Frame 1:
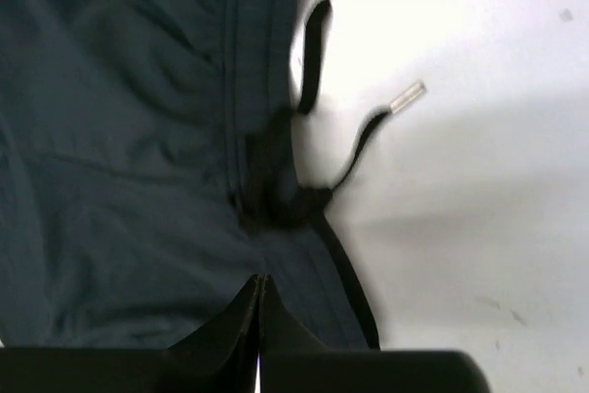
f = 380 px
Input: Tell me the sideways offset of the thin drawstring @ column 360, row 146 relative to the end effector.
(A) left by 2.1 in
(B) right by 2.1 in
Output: (B)
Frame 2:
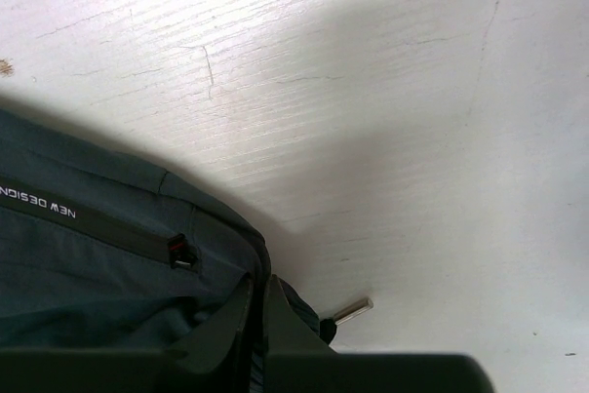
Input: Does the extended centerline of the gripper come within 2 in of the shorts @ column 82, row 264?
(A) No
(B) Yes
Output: (A)
